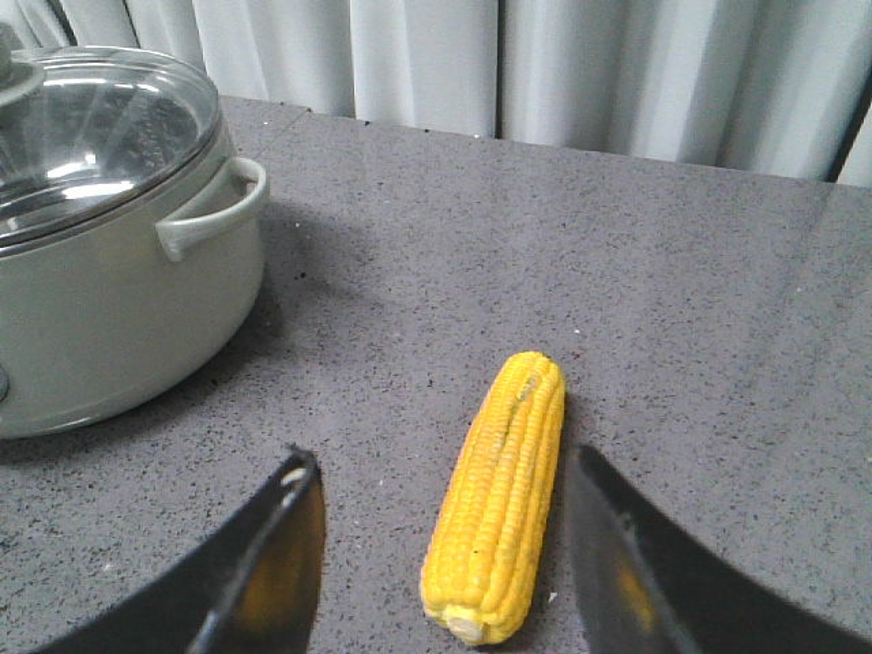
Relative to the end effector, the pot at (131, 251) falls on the left.
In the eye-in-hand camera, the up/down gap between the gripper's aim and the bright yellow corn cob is 11.8 cm down.
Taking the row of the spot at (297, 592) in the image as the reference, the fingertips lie above it.
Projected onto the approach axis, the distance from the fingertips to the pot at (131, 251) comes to 22.2 cm.
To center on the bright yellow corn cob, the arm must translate right.
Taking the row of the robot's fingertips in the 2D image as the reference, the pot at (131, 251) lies above it.
